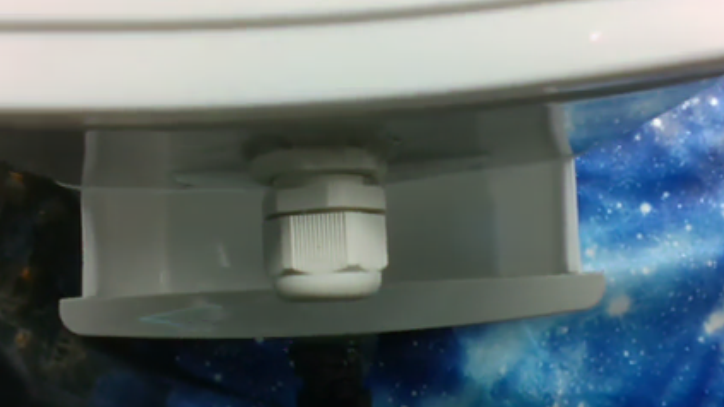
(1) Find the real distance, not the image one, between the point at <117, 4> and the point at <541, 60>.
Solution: ~80 millimetres
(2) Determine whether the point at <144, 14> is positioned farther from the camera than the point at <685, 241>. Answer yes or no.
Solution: no
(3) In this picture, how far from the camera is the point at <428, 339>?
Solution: ~335 millimetres
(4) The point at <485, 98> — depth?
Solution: ~150 millimetres
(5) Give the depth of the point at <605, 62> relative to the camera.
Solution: ~147 millimetres
